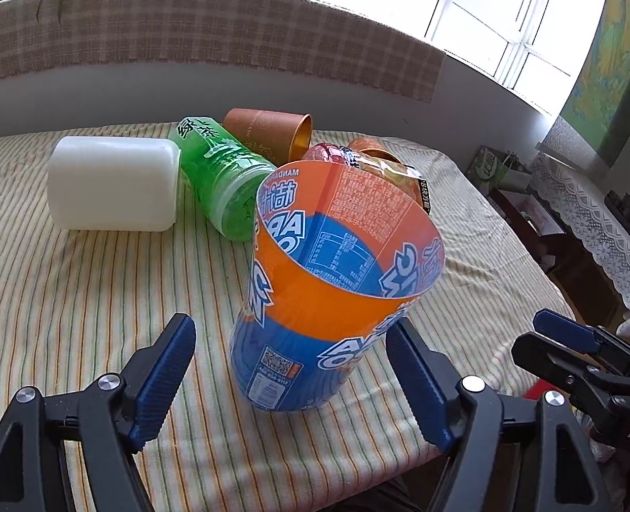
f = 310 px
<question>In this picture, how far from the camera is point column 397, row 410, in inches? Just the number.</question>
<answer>7.2</answer>
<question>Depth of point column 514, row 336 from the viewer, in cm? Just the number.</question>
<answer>26.2</answer>
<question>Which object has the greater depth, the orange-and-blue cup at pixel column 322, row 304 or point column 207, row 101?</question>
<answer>point column 207, row 101</answer>
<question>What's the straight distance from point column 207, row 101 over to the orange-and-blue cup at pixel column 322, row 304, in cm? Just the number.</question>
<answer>46.1</answer>
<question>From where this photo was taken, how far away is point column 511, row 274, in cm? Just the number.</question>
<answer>33.5</answer>
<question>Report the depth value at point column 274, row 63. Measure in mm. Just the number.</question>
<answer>425</answer>
